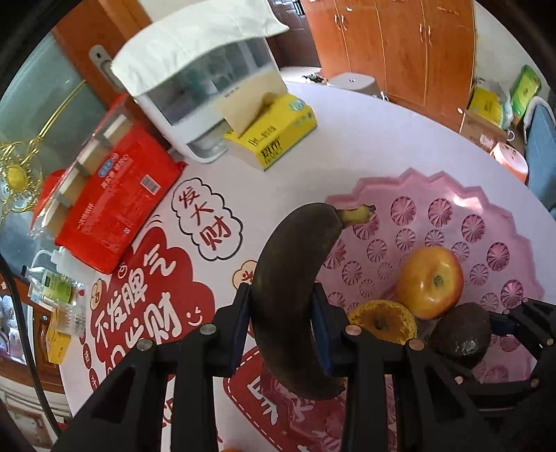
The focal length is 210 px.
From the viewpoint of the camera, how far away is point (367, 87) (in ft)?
2.99

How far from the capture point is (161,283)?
11.64 inches

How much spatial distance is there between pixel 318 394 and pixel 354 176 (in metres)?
0.26

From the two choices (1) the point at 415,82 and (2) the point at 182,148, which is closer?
(2) the point at 182,148

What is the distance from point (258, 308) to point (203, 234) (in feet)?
0.76

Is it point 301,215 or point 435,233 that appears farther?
point 435,233

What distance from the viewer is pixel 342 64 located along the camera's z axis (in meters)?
1.38

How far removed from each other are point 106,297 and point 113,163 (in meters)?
0.27

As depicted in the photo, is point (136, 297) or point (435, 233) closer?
point (435, 233)

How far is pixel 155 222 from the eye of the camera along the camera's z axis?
36.8cm

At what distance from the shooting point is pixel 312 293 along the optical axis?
0.359 ft

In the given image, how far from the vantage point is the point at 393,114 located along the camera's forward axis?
30.7 cm

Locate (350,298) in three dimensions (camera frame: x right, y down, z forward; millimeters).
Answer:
(71, 61, 191)

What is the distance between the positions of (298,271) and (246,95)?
0.967 feet

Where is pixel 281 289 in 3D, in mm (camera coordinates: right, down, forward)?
(2, 26, 103)

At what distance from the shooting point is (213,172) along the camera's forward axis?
14.70 inches

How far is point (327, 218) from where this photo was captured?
123mm

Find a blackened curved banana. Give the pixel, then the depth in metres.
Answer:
(288, 299), 0.102 metres
